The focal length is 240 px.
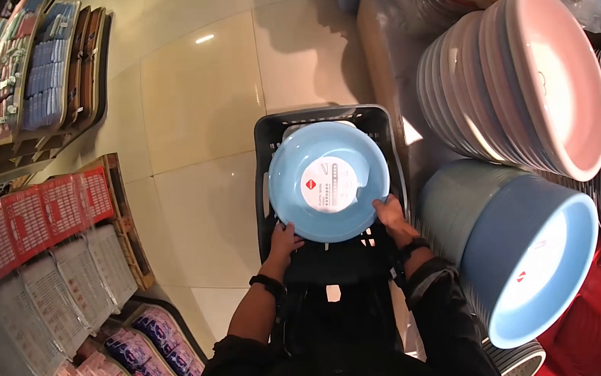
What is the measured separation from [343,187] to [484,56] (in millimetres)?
532

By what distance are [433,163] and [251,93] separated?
0.873m

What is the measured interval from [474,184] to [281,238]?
46.3 centimetres

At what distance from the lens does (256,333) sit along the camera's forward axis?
35.8 cm

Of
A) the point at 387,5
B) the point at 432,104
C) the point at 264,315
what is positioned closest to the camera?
the point at 264,315

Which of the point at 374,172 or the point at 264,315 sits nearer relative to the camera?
the point at 264,315

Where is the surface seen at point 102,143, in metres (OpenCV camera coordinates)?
(-1.403, -0.334, 1.203)

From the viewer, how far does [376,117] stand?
2.190 ft

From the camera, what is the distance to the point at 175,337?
50.99 inches

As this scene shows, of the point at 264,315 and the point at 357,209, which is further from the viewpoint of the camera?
the point at 357,209

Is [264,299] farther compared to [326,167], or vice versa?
[326,167]

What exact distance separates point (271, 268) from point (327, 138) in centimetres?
41.6

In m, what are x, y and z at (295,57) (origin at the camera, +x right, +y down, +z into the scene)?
(-0.029, -0.634, 1.018)

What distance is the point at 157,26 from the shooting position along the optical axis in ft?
3.418

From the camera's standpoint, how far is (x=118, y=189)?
124.8 cm

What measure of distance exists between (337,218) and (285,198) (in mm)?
161

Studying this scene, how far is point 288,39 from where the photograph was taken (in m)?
1.000

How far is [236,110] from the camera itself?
1101mm

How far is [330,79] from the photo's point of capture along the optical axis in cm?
103.6

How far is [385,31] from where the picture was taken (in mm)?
599

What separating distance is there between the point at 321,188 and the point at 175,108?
0.970 meters

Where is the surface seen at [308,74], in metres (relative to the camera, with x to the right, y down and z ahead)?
(0.034, -0.544, 1.037)

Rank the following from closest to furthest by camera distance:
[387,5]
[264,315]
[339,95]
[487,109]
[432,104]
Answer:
[487,109] → [264,315] → [432,104] → [387,5] → [339,95]
